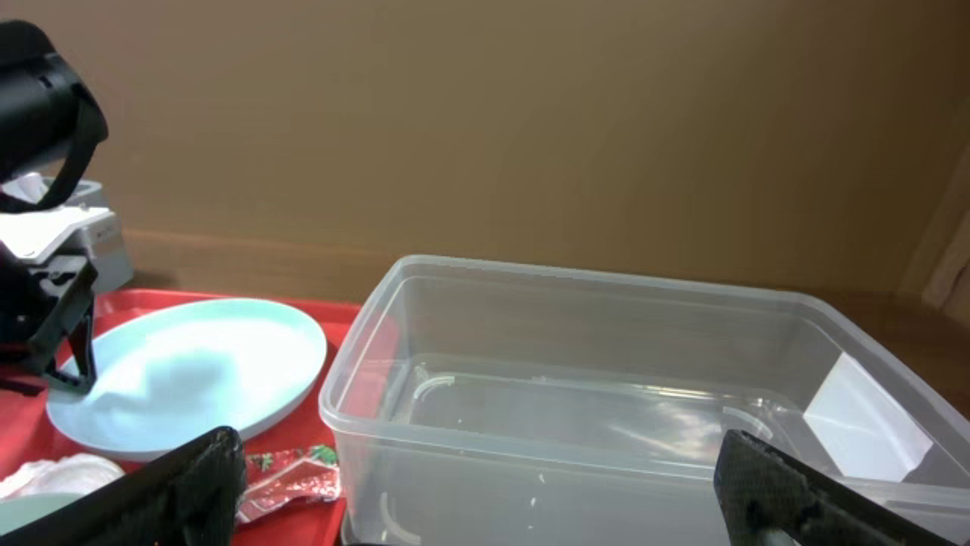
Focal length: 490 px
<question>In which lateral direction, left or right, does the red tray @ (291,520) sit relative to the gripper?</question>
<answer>Left.</answer>
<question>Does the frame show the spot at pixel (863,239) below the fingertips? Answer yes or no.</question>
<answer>No.</answer>
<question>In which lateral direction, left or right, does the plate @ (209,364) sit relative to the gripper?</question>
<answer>Left.</answer>
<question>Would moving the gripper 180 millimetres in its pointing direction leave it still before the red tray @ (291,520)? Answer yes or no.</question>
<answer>No.</answer>
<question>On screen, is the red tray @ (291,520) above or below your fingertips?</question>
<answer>Below.</answer>
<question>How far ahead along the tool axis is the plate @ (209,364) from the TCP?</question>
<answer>About 250 millimetres.</answer>
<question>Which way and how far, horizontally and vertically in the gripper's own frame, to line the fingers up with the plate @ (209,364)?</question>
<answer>218 millimetres left, 158 millimetres down.</answer>
